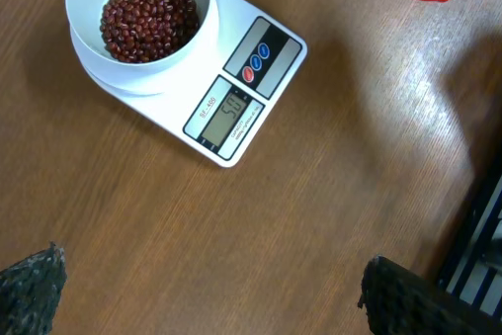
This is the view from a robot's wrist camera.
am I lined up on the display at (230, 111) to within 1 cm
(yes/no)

no

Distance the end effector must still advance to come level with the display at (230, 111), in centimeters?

23.3 cm

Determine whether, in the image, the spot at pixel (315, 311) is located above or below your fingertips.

below

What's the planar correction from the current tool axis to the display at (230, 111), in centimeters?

1.2 cm right, 2.6 cm down

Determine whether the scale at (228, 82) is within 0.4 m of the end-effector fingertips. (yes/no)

yes

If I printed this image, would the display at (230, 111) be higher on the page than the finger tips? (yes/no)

yes

